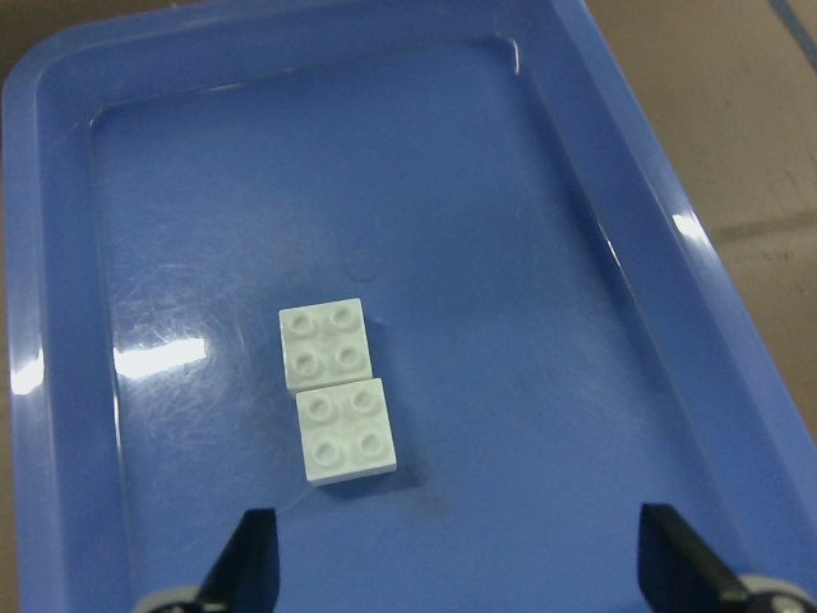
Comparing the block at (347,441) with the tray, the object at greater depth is the tray.
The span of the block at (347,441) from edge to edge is 32 millimeters.
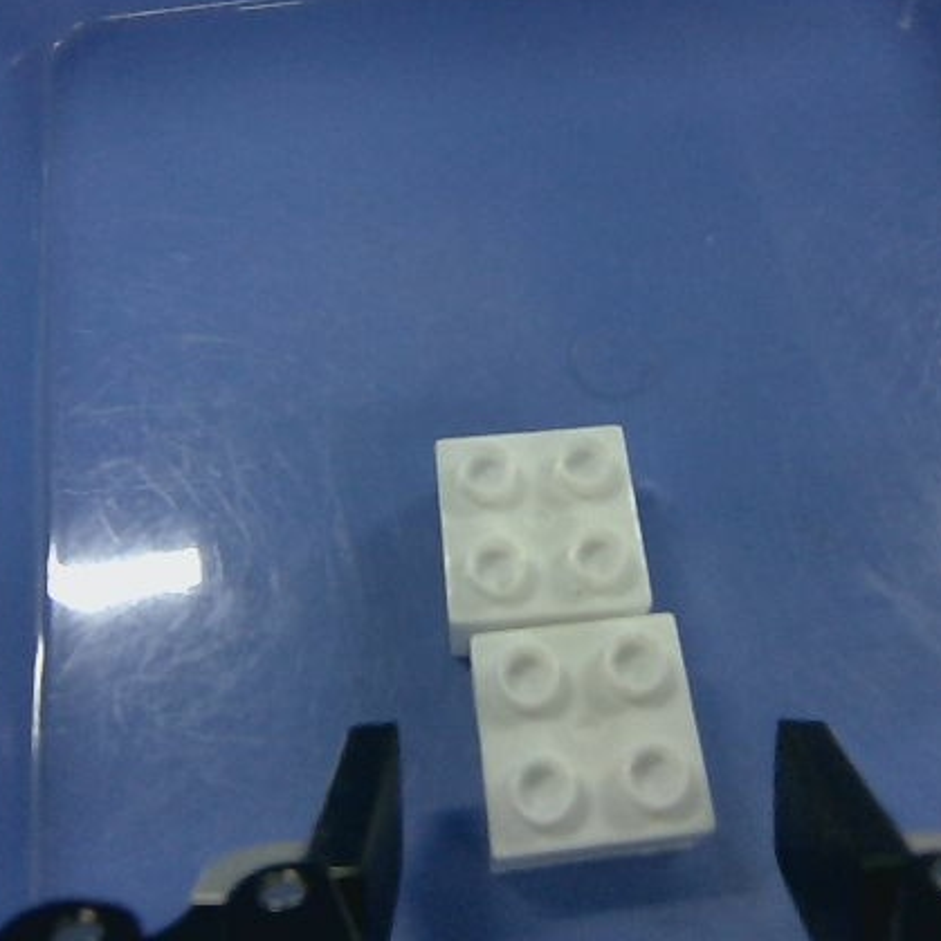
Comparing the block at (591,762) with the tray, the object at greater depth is the tray.
